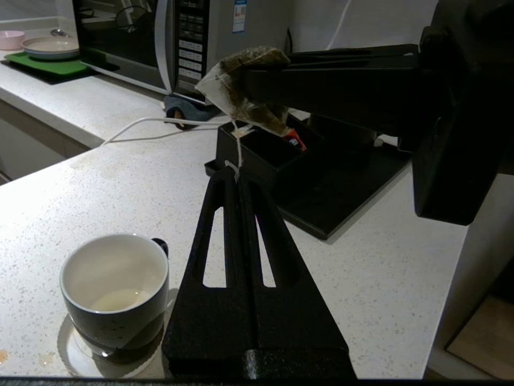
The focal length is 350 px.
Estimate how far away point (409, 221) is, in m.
0.526
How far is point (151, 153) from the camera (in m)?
0.657
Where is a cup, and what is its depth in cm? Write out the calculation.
Position in the image: (115, 271)
Edges: (114, 234), (114, 361)
Size in pixels = 361 - 234 = 127 px
True size: about 11.4 cm
Distance from the camera = focal length * true size / size in pixels = 350 * 11.4 / 127 = 31.4 cm
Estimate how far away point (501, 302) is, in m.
1.344
